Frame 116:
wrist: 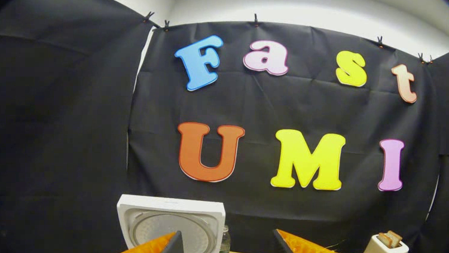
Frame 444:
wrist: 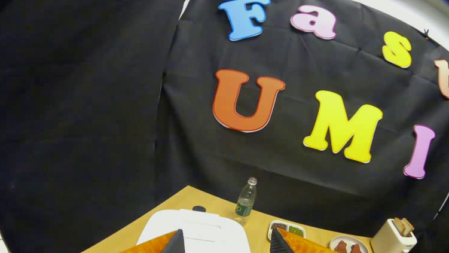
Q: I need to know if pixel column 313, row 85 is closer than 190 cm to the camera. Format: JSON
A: {"answer": true}
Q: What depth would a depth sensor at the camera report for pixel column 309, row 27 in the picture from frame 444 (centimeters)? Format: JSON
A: {"answer_cm": 71.2}
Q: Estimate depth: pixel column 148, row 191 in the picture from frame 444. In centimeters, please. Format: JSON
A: {"answer_cm": 93.6}
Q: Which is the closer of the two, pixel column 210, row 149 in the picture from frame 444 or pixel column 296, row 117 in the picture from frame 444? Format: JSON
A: {"answer": "pixel column 296, row 117 in the picture from frame 444"}
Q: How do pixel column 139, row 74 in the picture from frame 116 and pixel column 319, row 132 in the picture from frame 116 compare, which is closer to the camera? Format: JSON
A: {"answer": "pixel column 319, row 132 in the picture from frame 116"}
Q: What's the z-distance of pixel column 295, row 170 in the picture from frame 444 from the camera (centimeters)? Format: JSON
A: {"answer_cm": 77.3}
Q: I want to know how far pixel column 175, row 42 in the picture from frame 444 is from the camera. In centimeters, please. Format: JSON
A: {"answer_cm": 88.0}
